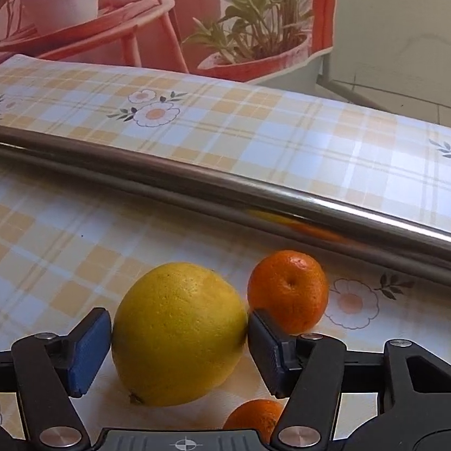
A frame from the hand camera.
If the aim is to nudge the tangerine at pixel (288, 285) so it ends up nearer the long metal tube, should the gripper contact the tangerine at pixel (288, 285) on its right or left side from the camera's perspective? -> left
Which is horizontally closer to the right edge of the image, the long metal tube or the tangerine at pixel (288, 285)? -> the long metal tube
